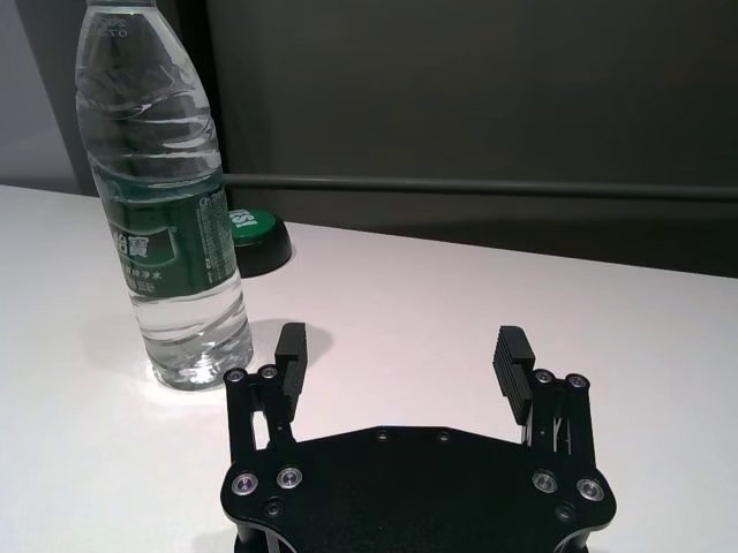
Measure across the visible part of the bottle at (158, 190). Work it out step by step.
Actual size ≈ 5.4 cm
Opposite edges: (104, 205), (220, 174)
Apparent size = √((220 − 104)² + (205 − 174)²) = 120 px
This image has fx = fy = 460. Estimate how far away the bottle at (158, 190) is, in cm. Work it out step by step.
Distance = focal length × actual size ÷ apparent size = 460 × 5.4 ÷ 120 = 20.7 cm
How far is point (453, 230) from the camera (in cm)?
89.4
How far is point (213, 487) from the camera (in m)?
0.215
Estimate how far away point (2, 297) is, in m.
0.360
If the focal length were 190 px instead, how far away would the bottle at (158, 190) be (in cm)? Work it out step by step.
Distance = focal length × actual size ÷ apparent size = 190 × 5.4 ÷ 120 = 8.6 cm
